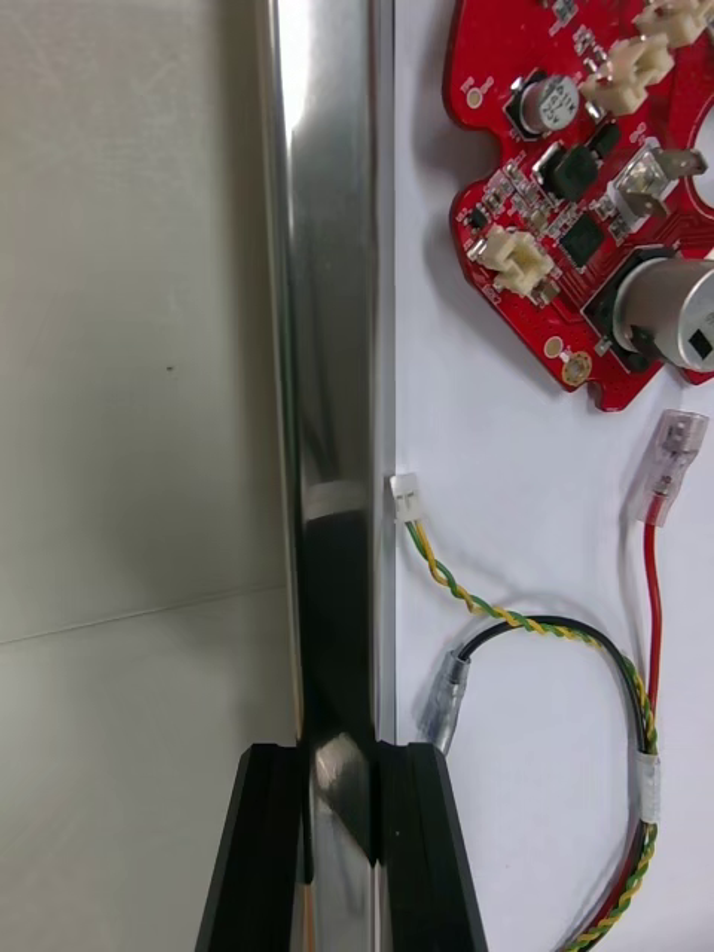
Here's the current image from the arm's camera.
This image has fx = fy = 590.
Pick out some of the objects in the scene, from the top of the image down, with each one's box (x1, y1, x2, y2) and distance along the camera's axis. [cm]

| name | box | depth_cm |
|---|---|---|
| red circuit board | [443, 0, 714, 411] | 9.4 |
| twisted wire harness | [393, 411, 708, 952] | 12.7 |

